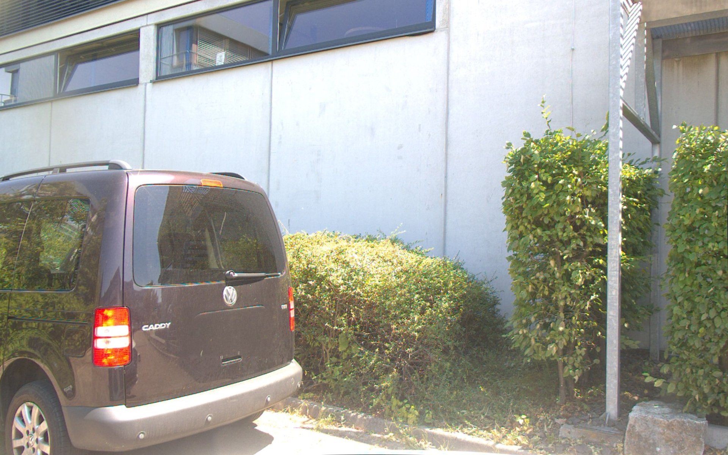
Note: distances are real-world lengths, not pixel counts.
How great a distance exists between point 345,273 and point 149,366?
6.48 ft

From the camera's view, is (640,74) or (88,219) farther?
(640,74)

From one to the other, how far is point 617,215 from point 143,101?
8.62 m

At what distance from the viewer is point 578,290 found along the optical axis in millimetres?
4656

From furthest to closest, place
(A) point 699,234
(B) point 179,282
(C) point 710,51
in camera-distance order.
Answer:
(C) point 710,51 → (A) point 699,234 → (B) point 179,282

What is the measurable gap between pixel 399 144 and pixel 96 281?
505 centimetres

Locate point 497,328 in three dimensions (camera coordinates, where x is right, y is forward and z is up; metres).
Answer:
(1.30, 6.24, -1.02)

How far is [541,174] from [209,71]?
6.82m

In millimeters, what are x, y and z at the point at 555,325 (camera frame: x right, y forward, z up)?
(1626, 5373, -853)

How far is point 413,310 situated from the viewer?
5078mm

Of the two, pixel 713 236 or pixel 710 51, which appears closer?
pixel 713 236

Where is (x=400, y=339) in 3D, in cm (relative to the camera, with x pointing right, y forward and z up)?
(26, 507, -92)

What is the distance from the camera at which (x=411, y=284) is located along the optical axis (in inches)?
198

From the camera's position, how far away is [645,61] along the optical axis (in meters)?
5.17

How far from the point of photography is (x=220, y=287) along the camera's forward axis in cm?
375

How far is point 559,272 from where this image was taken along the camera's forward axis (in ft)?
14.7

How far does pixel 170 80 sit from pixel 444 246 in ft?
17.9

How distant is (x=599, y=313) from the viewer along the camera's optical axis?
509 cm

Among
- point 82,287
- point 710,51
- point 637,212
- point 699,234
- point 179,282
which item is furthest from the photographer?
point 710,51

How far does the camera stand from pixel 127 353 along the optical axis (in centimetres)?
324

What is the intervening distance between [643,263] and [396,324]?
2082 mm

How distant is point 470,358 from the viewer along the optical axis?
5740 millimetres

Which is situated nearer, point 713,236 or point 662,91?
point 713,236
